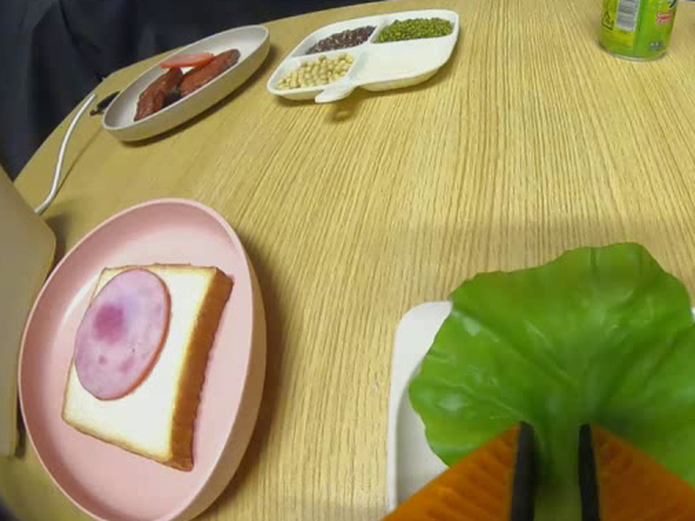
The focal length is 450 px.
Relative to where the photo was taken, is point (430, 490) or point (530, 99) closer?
point (430, 490)

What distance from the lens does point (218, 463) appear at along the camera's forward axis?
156mm

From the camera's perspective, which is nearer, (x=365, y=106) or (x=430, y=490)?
(x=430, y=490)

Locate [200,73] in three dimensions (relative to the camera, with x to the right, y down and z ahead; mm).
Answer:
(-184, -215, 437)

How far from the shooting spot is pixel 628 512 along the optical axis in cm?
7.5

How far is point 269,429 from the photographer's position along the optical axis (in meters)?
0.187

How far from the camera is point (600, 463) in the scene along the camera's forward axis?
100mm

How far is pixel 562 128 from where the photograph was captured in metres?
0.252

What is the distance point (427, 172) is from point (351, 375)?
0.140 m

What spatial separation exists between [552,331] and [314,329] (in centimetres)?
11.1

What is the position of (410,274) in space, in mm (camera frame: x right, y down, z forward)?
(30, 7, 216)

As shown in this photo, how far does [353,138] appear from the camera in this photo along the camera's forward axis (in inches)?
11.92

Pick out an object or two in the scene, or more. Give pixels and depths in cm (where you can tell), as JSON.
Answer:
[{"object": "white divided dish", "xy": [365, 57], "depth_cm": 35.3}, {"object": "oval white plate", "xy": [187, 83]}, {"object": "white cable", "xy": [66, 150]}, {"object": "leafy greens", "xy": [581, 362], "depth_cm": 13.6}]

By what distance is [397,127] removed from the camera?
298mm

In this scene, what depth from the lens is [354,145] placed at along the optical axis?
0.297 metres

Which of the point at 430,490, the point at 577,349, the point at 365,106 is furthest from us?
the point at 365,106

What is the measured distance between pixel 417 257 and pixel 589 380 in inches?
4.35

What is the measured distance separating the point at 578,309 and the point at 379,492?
0.113 metres
